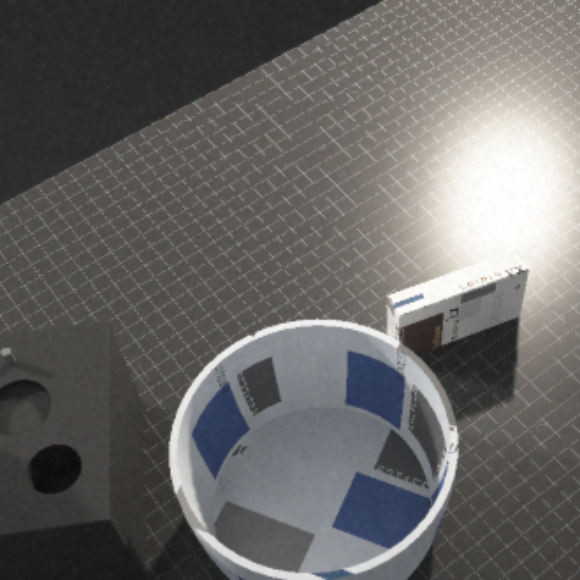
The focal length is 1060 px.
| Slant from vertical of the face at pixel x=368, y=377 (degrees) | 6 |
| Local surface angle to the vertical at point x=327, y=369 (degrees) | 6 |
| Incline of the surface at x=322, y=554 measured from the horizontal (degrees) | 0 |
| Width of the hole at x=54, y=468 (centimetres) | 2.3 |
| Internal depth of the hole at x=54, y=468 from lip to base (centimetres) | 2.1 |
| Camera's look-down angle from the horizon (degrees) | 55 |
